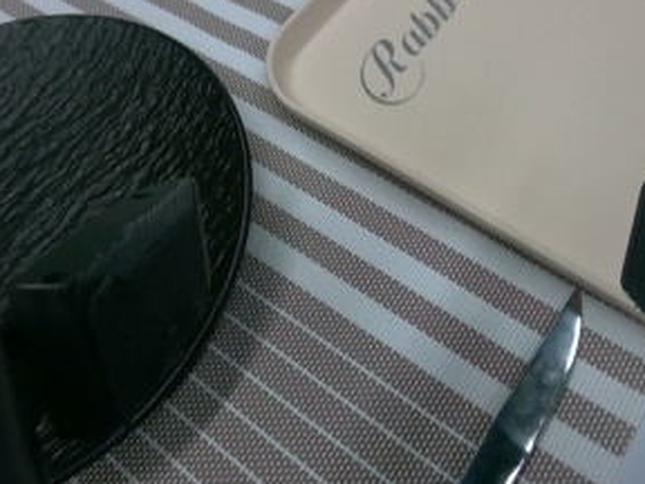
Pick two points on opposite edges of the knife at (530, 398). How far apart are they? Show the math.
Physical size: about 1.4 cm
Edge pixels: (516, 390), (553, 411)
Apparent size = sqrt((553 - 516)^2 + (411 - 390)^2) = 43 px
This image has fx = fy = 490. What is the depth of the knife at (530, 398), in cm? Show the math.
Distance from the camera = focal length * physical size / apparent size = 490 * 1.4 / 43 = 16.0 cm
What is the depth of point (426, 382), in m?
0.176
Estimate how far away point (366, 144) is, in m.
0.204
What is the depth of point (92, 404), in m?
0.064
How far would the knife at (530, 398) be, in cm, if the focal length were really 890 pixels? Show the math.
Distance from the camera = focal length * physical size / apparent size = 890 * 1.4 / 43 = 29.0 cm
